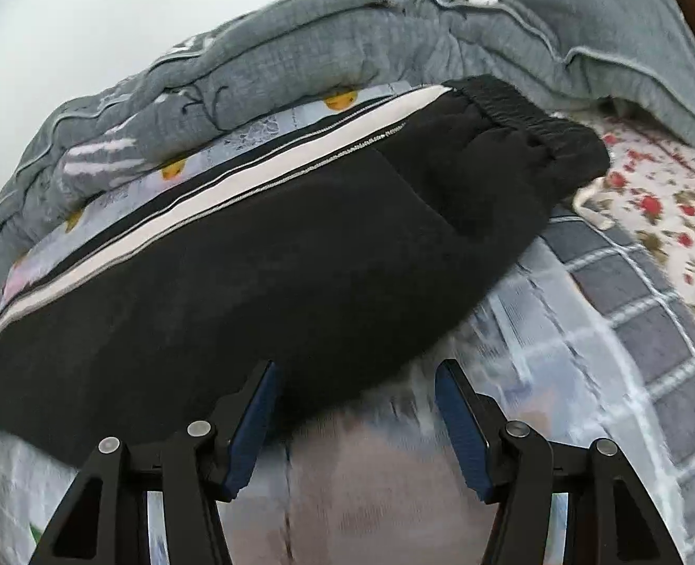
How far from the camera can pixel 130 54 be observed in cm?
46.9

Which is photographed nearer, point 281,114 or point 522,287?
point 522,287

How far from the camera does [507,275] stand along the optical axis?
14.3 centimetres

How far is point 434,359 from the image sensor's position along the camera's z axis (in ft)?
0.406

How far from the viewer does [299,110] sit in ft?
1.187

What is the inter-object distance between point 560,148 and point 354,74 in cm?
27.8

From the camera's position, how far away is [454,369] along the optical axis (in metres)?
0.100

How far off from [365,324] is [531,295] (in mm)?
77

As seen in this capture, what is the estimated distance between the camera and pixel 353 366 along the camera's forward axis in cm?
12.2

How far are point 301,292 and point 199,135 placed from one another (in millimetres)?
342

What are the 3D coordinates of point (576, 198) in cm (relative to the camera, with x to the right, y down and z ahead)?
(14.1, -5.2, 15.9)

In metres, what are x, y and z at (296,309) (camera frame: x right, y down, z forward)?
(-0.022, 0.012, 0.136)

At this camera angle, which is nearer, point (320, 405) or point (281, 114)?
point (320, 405)

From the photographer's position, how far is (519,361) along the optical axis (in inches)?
4.37

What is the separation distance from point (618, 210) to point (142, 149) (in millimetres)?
511

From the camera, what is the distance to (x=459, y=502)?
8.3 cm

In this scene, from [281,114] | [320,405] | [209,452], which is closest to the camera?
[209,452]

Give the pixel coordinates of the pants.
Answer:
(246, 283)
